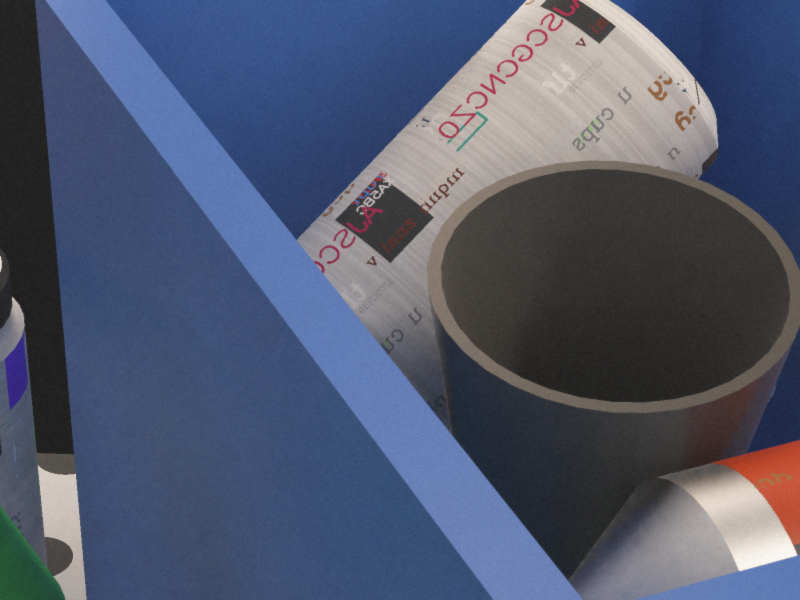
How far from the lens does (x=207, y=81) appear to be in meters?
0.667

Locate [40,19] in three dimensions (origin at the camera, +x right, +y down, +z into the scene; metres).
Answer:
(-0.091, -0.071, 0.651)

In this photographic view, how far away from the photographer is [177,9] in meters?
0.653

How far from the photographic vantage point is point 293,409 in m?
0.515

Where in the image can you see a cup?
[605,327]

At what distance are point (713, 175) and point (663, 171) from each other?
0.527 feet

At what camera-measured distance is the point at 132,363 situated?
0.635 m

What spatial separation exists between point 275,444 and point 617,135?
0.424 ft

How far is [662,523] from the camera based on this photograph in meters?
0.508

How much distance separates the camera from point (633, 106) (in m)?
0.610

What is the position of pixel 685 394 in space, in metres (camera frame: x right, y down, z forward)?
(0.066, 0.022, 0.596)

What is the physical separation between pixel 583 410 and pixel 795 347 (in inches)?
7.99

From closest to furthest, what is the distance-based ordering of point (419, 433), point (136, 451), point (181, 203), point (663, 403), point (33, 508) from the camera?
point (419, 433) < point (663, 403) < point (181, 203) < point (136, 451) < point (33, 508)

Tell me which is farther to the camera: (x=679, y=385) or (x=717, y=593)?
(x=679, y=385)

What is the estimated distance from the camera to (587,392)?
1.996 feet

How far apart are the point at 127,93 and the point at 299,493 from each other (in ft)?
0.397

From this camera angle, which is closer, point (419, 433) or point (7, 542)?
point (419, 433)

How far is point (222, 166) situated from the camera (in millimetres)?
564
